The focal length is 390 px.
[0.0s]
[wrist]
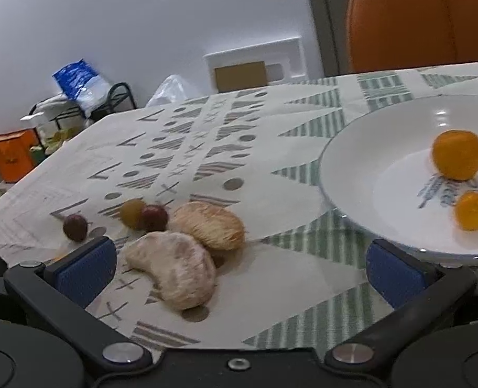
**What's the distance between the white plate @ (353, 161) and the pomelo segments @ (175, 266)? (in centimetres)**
15.8 cm.

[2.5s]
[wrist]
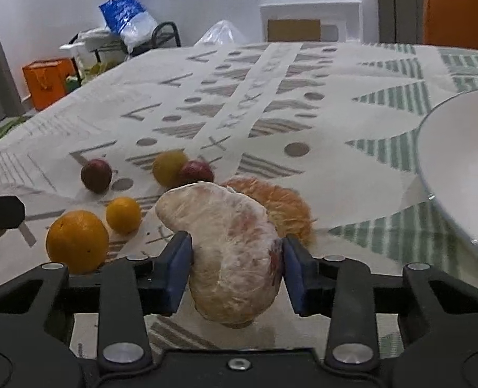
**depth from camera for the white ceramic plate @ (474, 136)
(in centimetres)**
23.4 cm.

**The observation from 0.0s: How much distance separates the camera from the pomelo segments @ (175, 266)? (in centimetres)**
26.5 cm.

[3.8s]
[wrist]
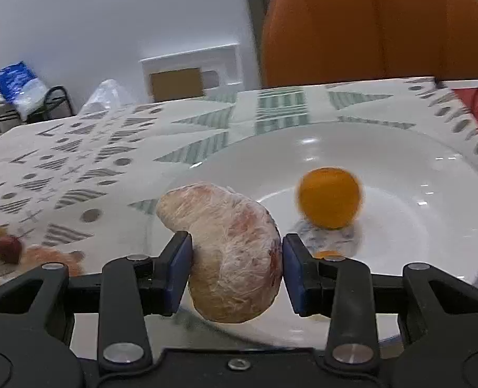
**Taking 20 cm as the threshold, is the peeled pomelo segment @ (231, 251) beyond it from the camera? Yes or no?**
No.

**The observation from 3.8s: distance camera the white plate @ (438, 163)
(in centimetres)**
24.1 cm.

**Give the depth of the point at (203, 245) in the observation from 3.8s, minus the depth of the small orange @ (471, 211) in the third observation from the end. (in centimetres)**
-8.5 cm.

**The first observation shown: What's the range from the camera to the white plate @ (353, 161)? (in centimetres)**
30.0 cm.

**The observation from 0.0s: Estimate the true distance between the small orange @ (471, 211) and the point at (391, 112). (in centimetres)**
13.9 cm.

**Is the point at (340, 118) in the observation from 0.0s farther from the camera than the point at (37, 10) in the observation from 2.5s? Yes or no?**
No.

